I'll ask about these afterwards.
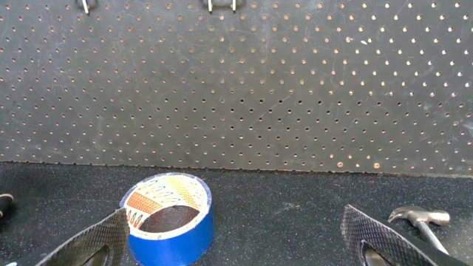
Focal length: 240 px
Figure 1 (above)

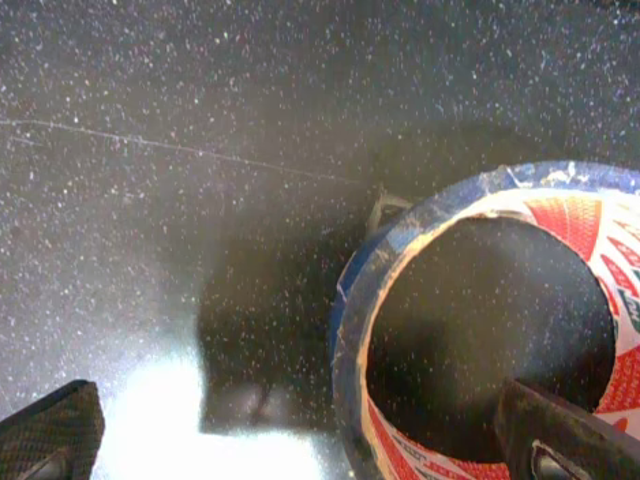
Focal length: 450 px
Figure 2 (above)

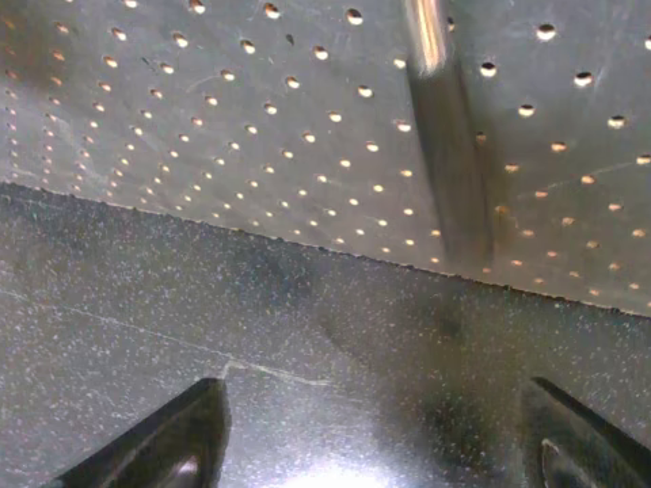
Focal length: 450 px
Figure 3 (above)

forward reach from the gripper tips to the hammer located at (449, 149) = 7.8 centimeters
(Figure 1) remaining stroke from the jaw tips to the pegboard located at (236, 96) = 23.0 centimeters
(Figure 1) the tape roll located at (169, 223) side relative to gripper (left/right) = Left
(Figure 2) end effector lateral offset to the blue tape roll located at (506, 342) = Right: 6.1 centimeters
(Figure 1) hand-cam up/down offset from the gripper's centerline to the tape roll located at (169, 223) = Down: 14.7 centimeters
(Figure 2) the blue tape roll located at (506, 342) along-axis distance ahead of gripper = 3.2 centimeters
